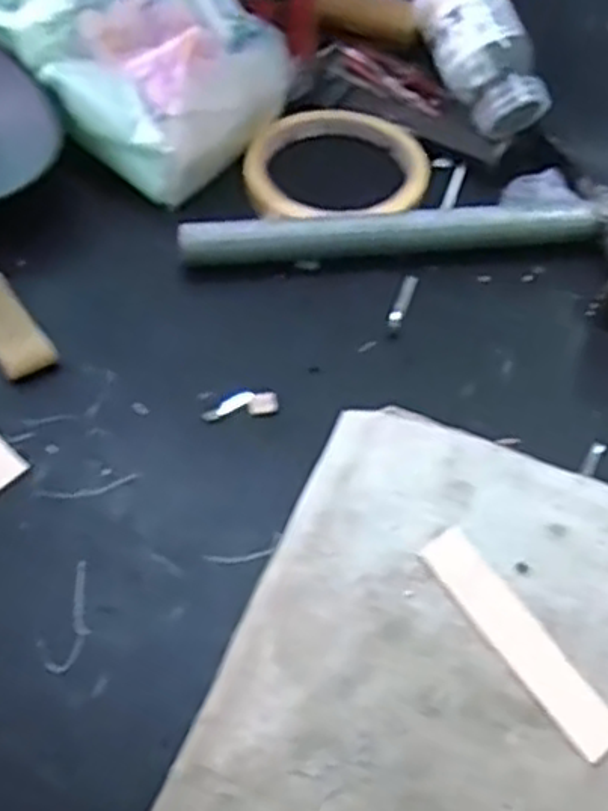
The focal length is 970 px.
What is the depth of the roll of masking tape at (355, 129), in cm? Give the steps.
Edge pixels: (242, 171), (430, 161)
Physical size ~ 9.8 cm
Size in the image = sqrt((430 - 242)**2 + (171 - 161)**2) = 188 px
Distance = focal length * physical size / size in the image = 970 * 9.8 / 188 = 50.6 cm
